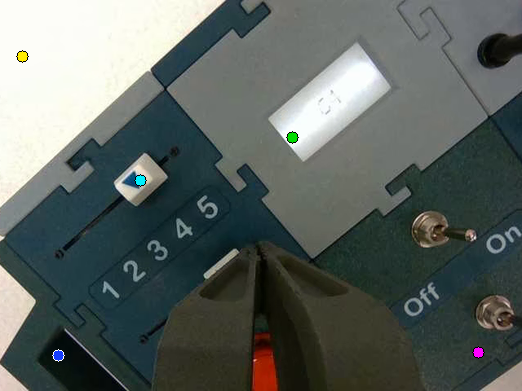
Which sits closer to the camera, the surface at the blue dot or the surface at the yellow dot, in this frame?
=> The surface at the blue dot.
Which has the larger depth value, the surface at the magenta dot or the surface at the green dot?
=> The surface at the magenta dot.
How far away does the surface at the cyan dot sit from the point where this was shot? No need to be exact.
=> Around 138 mm.
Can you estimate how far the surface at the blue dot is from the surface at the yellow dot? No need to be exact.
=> Around 186 mm.
